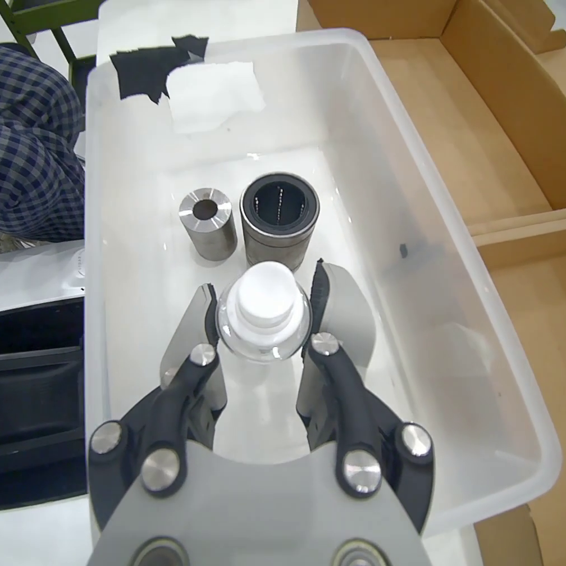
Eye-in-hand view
The steel sleeve at column 206, row 223 — how wide is it in reality? Tell me briefly.
Approximately 3.5 cm.

longest dimension the steel sleeve at column 206, row 223
Tell me briefly.
5.9 cm.

